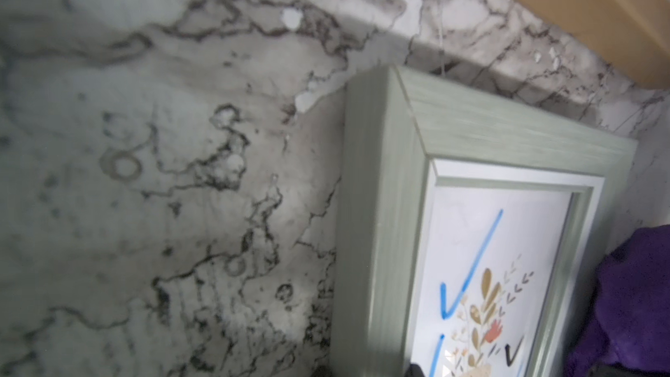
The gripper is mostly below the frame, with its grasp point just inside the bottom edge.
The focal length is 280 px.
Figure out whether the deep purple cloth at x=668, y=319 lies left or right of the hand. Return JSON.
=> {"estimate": "right"}
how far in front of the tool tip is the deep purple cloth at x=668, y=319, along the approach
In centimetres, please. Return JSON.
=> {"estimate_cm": 3.0}
